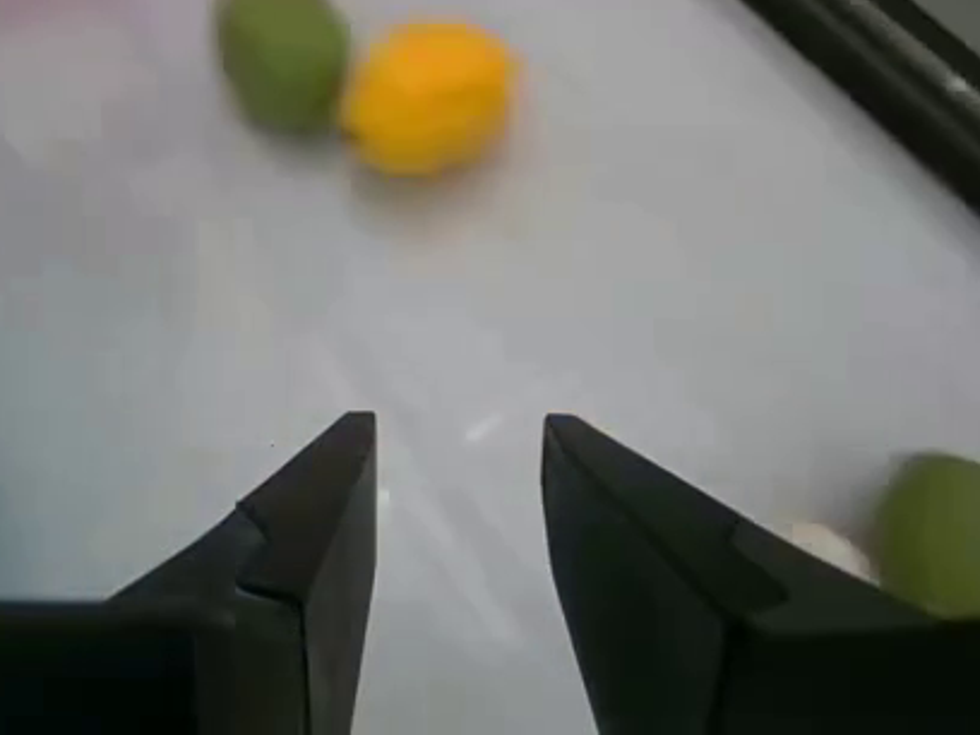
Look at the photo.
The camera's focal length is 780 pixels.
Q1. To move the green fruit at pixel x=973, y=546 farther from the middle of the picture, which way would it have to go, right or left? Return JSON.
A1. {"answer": "right"}

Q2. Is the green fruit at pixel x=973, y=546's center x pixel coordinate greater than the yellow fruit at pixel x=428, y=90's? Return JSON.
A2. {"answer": "yes"}

